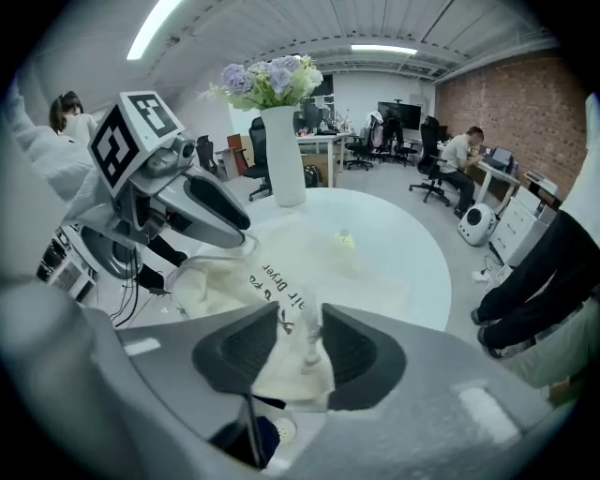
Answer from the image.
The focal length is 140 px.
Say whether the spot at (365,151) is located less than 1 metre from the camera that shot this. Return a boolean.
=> false
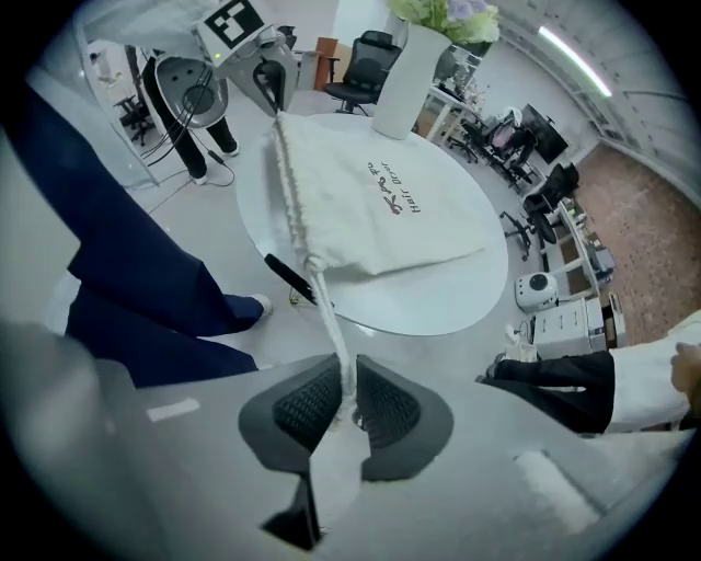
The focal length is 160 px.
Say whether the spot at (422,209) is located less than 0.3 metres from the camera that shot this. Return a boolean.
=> true
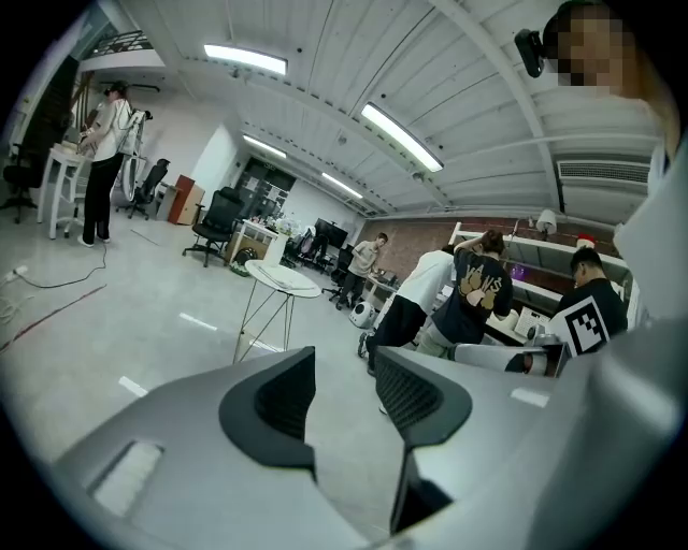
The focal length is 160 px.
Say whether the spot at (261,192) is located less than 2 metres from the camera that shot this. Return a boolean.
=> false
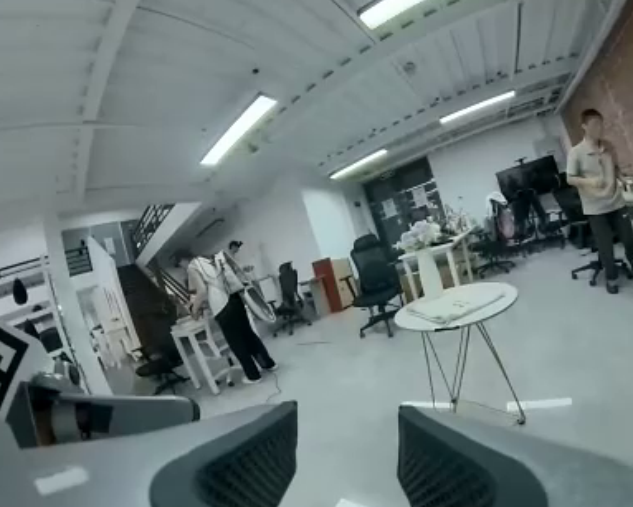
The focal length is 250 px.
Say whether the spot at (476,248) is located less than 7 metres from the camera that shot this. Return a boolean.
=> true
